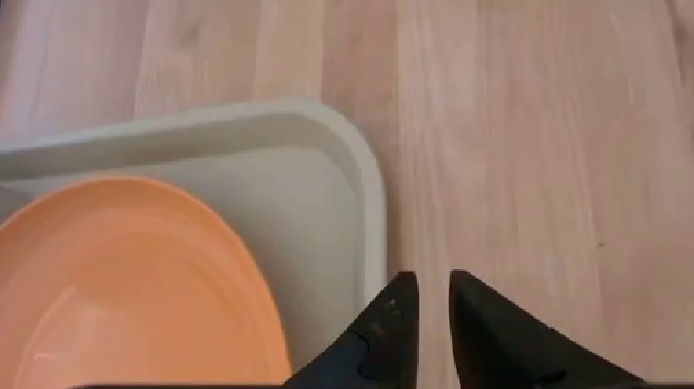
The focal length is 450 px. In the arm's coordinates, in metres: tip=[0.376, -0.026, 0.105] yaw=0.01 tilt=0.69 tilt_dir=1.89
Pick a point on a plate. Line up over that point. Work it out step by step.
Plate: pixel (108, 292)
Going straight down, the gripper lands at: (474, 326)
Gap right in the image ≈ -0.235 m
Gap up in the image ≈ 0.026 m
Image right, in the arm's axes = (cos(yaw), sin(yaw)) = (cos(0.01), sin(0.01)) = (1.000, 0.010)
Image up, in the arm's axes = (-sin(yaw), cos(yaw)) = (-0.010, 1.000)
Move = gap right × image right + gap up × image up = -0.235 × (1.000, 0.010) + 0.026 × (-0.010, 1.000) = (-0.235, 0.024) m
Target = tip + move = (0.376, -0.026) + (-0.235, 0.024) = (0.141, -0.002) m
Length of the move = √((-0.235)² + 0.024²) = 0.236 m
Lined up to begin with (within 0.02 m)? 0.236 ≥ 0.02, so no
